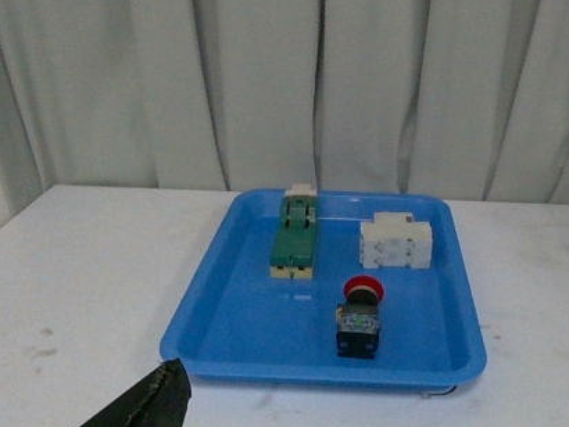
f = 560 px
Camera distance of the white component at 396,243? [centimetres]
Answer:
The white component at 396,243 sits about 59 cm away.
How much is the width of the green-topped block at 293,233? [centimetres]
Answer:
It measures about 5 cm.
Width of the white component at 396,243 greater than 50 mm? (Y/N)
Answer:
Y
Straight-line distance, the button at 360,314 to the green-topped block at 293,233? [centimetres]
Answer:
Close to 16 cm.
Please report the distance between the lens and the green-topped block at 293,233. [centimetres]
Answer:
Roughly 60 cm from the viewpoint.
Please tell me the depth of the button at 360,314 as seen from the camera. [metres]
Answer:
Somewhere near 0.48 m.
